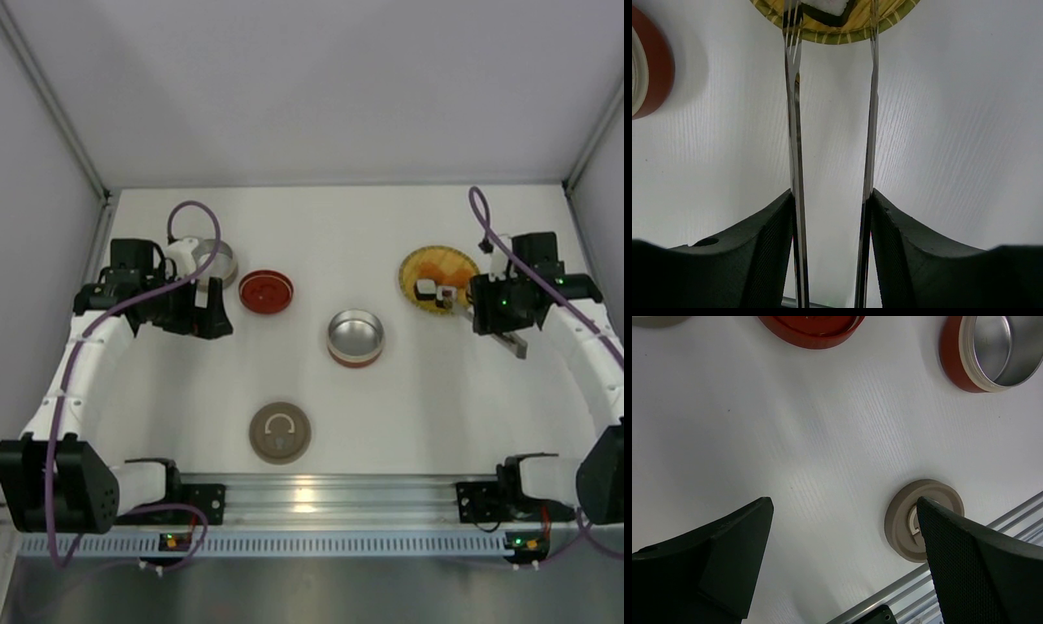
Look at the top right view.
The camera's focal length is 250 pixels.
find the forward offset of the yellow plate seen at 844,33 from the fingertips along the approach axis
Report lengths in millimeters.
137 millimeters

